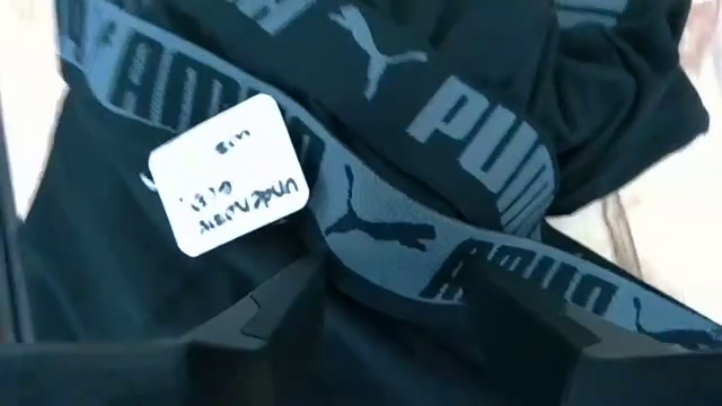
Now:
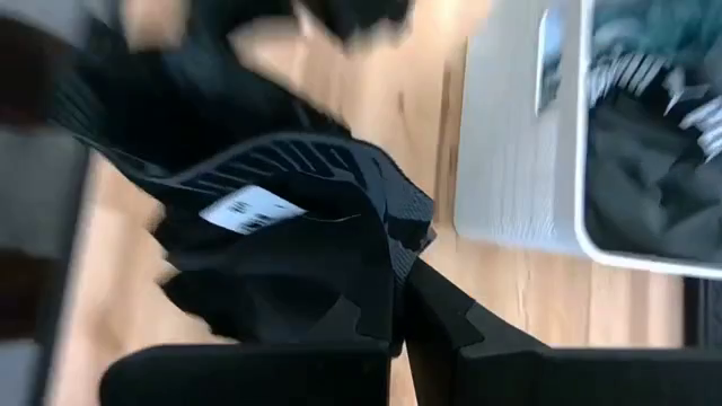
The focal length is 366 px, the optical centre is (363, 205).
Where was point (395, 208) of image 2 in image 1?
moved
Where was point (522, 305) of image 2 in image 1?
out of view
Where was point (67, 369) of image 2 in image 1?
out of view
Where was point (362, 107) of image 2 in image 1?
out of view
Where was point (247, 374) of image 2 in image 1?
on the gripper
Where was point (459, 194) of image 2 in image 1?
out of view
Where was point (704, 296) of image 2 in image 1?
out of view
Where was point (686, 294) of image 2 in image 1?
out of view
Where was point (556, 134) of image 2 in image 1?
out of view
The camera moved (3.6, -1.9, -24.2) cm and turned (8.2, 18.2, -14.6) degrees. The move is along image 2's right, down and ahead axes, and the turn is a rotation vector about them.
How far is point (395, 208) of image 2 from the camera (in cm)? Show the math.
In image 1: it moved, so can't triangulate
Depth by eye ≈ 10.6 cm
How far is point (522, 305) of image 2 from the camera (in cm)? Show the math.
In image 1: out of view, so can't triangulate
Depth by eye ≈ 44.2 cm
